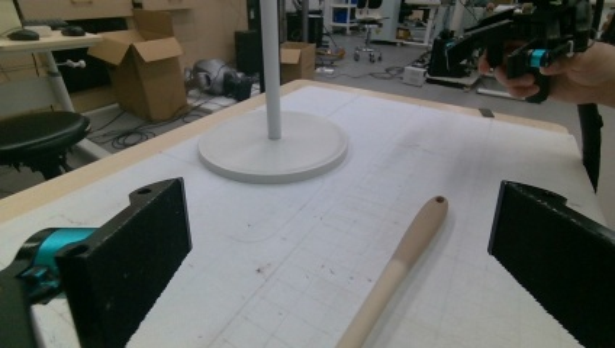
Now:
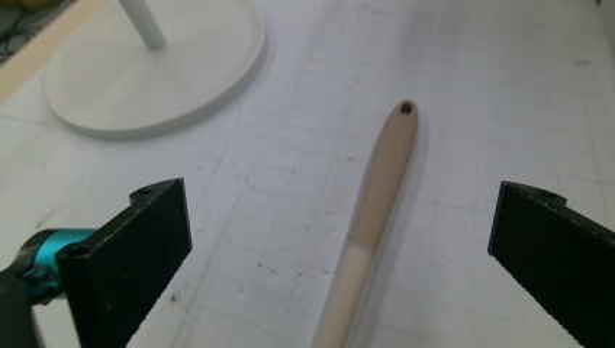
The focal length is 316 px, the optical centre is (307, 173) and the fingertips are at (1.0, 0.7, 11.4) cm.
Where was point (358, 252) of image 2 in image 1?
[398, 264]
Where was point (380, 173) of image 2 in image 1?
[417, 228]
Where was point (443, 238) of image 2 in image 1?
[459, 280]
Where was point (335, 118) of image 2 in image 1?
[388, 199]
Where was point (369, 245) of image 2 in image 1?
[406, 262]
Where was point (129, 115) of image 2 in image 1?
[249, 167]
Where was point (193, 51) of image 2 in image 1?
[297, 145]
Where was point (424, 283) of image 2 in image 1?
[442, 302]
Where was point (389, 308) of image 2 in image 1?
[414, 310]
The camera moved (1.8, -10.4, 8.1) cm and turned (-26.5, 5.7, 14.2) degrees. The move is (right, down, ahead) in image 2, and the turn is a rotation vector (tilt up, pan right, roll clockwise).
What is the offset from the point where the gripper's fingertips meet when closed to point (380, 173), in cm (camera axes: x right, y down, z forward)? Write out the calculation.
Match in image 1: (417, 228)
Lens distortion: small
Corrected for the turn = (417, 228) rotated by (26.5, -5.7, -14.2) degrees = (378, 55)
Disparity in y = 55 - 173 = -118 px
Pixels from centre = 55 - 173 = -118 px
Depth = (focal length * move down - pixels from centre * move ahead) / disparity = (316 * (-10.4) - (-118) * 8.1) / (-118) = (-3286.4 - (-955.8)) / (-118) = -2330.6 / (-118) = 19.8 cm
Right of the camera = (x - centre x) * depth / focal length = (380 - 307) * 19.8 / 316 = 4.6 cm
Down from the camera = (y - centre y) * depth / focal length = (173 - 173) * 19.8 / 316 = 0.0 cm
Offset = (right, down, depth) - fingertips = (4.6, 0.0, 19.8) - (1.0, 0.7, 11.4) = (3.6, -0.7, 8.4) cm
If I closed now, would that point be between the fingertips? no
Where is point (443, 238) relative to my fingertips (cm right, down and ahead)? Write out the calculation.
Match in image 1: (459, 280)
Lens distortion: small
Corrected for the turn = (459, 280) rotated by (26.5, -5.7, -14.2) degrees = (422, 96)
Disparity in y = 96 - 238 = -142 px
Pixels from centre = 96 - 173 = -77 px
Depth = (focal length * move down - pixels from centre * move ahead) / disparity = (316 * (-10.4) - (-77) * 8.1) / (-142) = (-3286.4 - (-623.7)) / (-142) = -2662.7 / (-142) = 18.8 cm
Right of the camera = (x - centre x) * depth / focal length = (443 - 307) * 18.8 / 316 = 8.1 cm
Down from the camera = (y - centre y) * depth / focal length = (238 - 173) * 18.8 / 316 = 3.9 cm
Offset = (right, down, depth) - fingertips = (8.1, 3.9, 18.8) - (1.0, 0.7, 11.4) = (7.1, 3.2, 7.4) cm
If I closed now, would that point be between the fingertips? no
